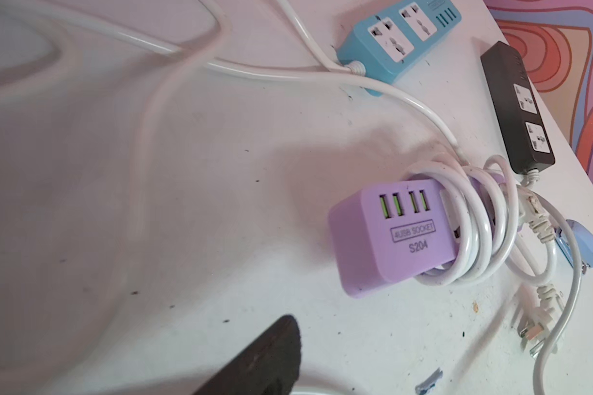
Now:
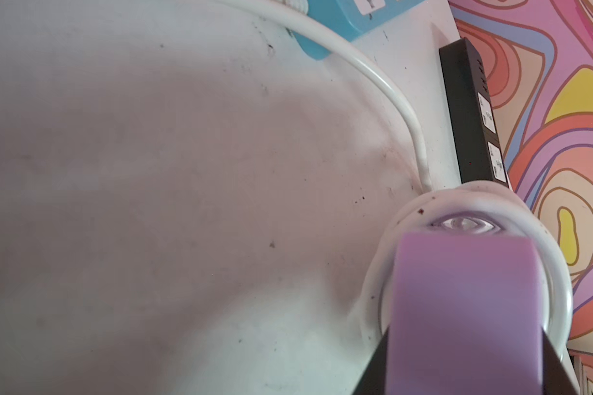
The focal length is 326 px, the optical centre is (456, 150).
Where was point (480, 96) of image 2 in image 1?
[517, 85]
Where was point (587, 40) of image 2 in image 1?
out of view
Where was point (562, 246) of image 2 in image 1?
out of view
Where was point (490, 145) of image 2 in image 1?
[530, 124]
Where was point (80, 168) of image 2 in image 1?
[281, 171]
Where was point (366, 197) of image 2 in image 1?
hidden
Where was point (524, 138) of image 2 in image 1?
[587, 111]
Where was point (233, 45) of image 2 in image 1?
[330, 103]
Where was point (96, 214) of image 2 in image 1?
[289, 189]
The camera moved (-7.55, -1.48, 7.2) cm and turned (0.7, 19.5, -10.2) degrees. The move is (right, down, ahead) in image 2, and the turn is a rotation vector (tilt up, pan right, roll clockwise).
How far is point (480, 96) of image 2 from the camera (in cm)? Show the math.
In image 1: (517, 85)
Lens distortion: small
With the camera's turn undone = (517, 85) rotated by (-0.7, -19.5, 10.2) degrees = (416, 92)
Parallax in x = 416 - 480 = -64 px
Pixels from centre = 416 - 456 = -40 px
Depth = (focal length × move right - pixels from centre × move ahead) / parallax = (326 × (-7.55) - (-40) × 7.2) / (-64) = (-2461.3 - (-288)) / (-64) = -2173.3 / (-64) = 34.0 cm
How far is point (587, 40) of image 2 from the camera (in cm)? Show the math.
In image 1: out of view, so can't triangulate
Estimated depth ≈ 44.9 cm
